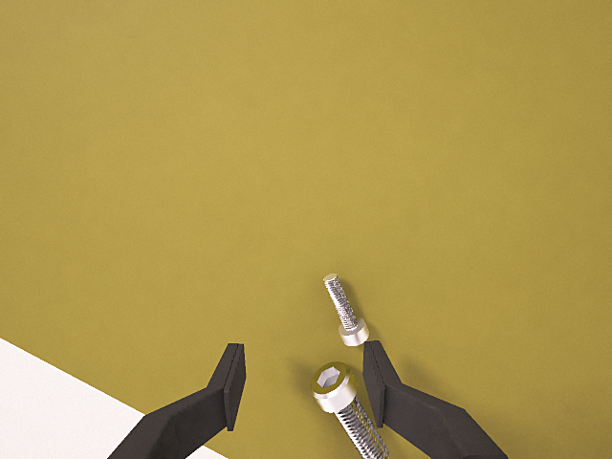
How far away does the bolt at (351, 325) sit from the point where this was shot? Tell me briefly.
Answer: It's about 156 mm away.
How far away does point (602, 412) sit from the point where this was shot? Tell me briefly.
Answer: It's about 184 mm away.
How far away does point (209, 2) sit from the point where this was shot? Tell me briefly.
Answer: It's about 129 mm away.
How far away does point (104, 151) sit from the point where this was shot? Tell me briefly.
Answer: It's about 145 mm away.
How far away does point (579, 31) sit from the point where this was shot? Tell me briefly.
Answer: It's about 131 mm away.
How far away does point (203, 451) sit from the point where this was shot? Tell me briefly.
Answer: It's about 194 mm away.
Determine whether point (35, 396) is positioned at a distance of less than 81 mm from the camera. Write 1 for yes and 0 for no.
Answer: 0
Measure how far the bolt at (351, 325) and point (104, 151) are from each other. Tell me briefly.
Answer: Approximately 153 mm.
